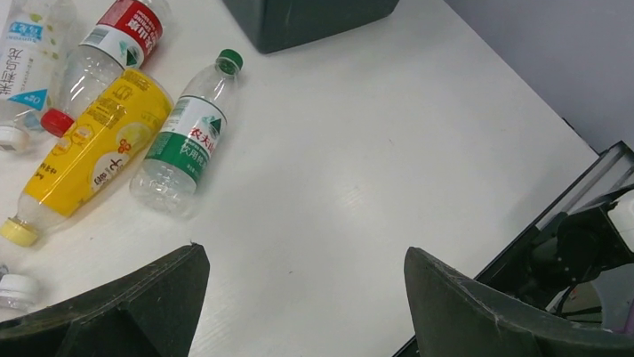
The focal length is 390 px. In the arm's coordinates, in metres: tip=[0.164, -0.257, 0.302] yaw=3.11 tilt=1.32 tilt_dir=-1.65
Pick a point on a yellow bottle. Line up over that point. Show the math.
Yellow bottle: at (113, 130)
Spot straight below the gripper: (256, 337)
Gap right in the image ≈ -0.168 m
Gap up in the image ≈ 0.193 m
Image right, in the arm's axes = (cos(yaw), sin(yaw)) = (cos(3.11), sin(3.11)) = (-1.000, 0.032)
Image up, in the arm's axes = (-sin(yaw), cos(yaw)) = (-0.032, -1.000)
Move = gap right * image right + gap up * image up = -0.168 * (-1.000, 0.032) + 0.193 * (-0.032, -1.000) = (0.162, -0.198) m
Goal = tip + move = (0.164, -0.257) + (0.162, -0.198) = (0.326, -0.455) m
Length of the move = sqrt(0.162^2 + (-0.198)^2) = 0.256 m
Lined up to begin with (within 0.02 m)? 0.256 >= 0.02, so no
